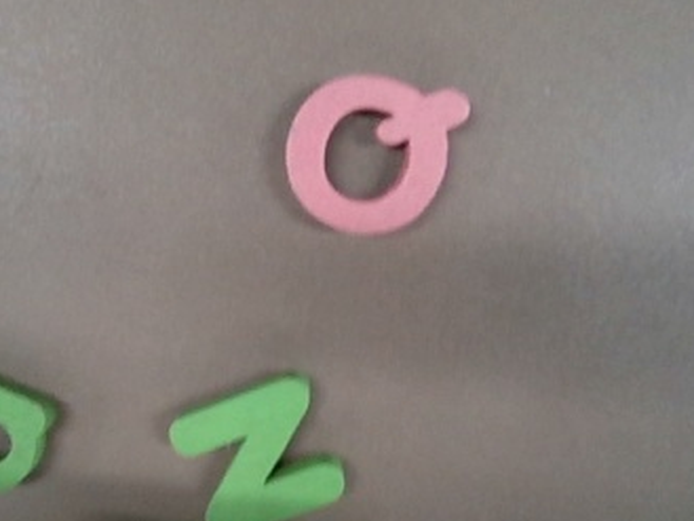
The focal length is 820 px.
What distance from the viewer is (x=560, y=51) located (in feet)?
0.59

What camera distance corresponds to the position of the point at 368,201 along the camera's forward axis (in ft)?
0.56

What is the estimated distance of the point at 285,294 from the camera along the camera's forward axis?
18.0 cm

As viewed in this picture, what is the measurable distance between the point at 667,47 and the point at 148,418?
0.448 ft

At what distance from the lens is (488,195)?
18.2cm

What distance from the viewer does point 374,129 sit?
178 millimetres

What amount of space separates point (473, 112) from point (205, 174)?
5.8 centimetres

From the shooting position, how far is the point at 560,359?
0.19 meters

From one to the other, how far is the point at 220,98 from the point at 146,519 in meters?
0.10

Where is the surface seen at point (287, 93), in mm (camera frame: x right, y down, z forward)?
(-13, -35, 177)

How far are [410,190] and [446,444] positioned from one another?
0.06 m

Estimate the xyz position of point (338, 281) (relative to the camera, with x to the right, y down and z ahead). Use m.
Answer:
(-0.002, 0.005, 0.181)

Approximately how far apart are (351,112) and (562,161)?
0.153 feet

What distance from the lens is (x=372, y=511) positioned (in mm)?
186

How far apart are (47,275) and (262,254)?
48 millimetres

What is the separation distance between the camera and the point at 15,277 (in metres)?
0.17

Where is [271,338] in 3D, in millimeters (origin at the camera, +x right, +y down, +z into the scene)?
(-17, 17, 181)

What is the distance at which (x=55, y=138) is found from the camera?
174 mm
